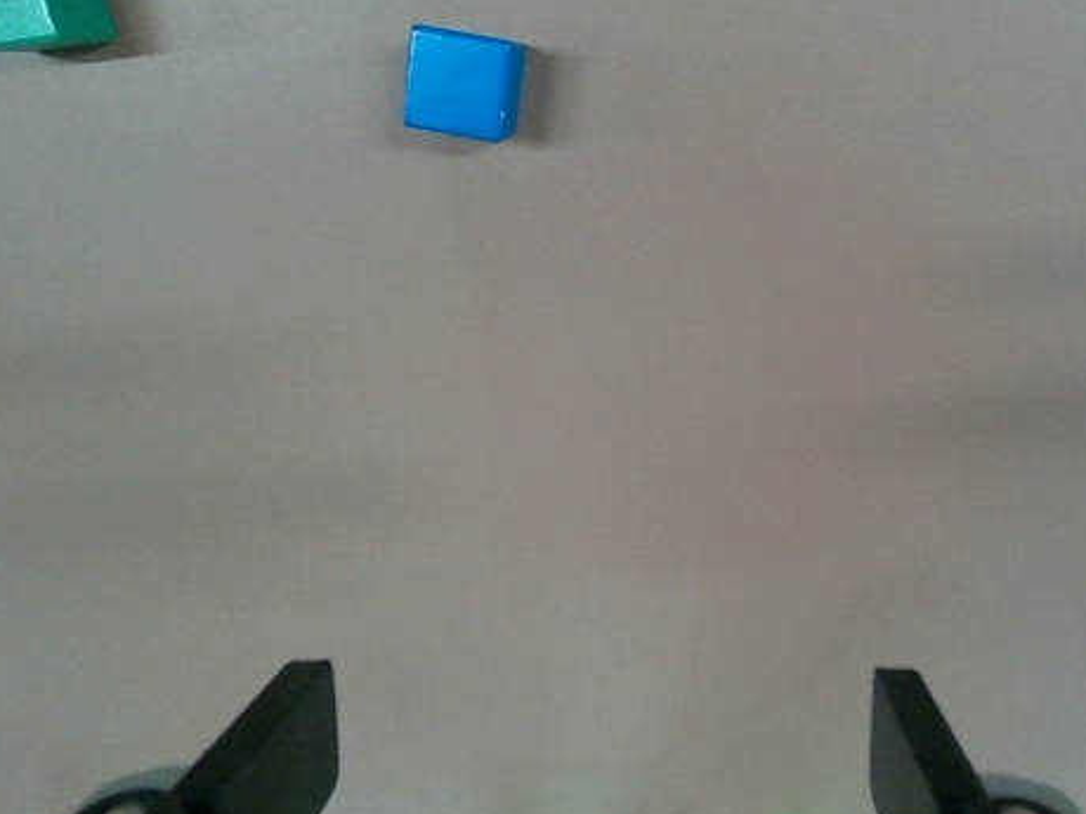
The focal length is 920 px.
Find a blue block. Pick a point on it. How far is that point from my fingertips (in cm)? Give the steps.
Where the fingertips would meet: pixel (613, 690), depth ≈ 16.4 cm
Blue block: pixel (461, 76), depth ≈ 44.8 cm
Forward = object depth - fingertip depth = 44.8 - 16.4 = 28.4 cm
Right of the fingertips ≈ -9.4 cm
Down from the fingertips ≈ -19.8 cm
Straight-line distance = √(forward² + right² + down²) = √(28.4² + (-9.4)² + (-19.8)²) = 35.9 cm
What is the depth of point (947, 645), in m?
0.592
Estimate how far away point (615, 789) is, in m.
0.631
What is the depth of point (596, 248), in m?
0.519
